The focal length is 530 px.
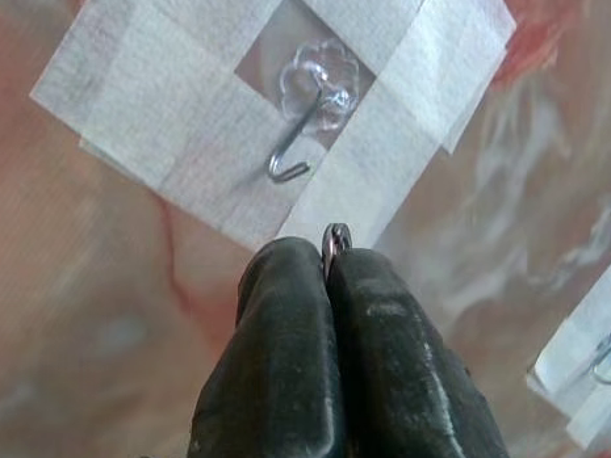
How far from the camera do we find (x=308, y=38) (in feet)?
0.440

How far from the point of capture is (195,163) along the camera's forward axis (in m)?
0.129

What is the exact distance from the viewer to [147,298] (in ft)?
0.451

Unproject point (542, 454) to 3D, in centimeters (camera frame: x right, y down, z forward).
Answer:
(11.7, 11.2, 26.8)

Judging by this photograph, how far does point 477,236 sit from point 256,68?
0.103m

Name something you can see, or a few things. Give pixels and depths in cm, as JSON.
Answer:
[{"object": "hook", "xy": [302, 127], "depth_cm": 14.1}]

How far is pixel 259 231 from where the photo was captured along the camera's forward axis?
14.6cm

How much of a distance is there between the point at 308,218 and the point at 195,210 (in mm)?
34

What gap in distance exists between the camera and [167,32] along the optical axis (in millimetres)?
115

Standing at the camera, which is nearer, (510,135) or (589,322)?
(510,135)

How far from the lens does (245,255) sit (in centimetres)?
14.7

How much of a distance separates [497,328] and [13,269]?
0.573 ft

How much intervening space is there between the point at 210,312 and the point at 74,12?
0.272 feet

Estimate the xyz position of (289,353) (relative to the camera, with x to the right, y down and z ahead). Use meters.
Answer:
(-0.002, 0.014, 0.061)

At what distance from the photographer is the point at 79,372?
13.4 cm

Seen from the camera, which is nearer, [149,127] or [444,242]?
[149,127]

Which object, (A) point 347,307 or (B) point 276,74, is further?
(B) point 276,74

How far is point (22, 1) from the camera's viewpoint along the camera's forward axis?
0.100 metres
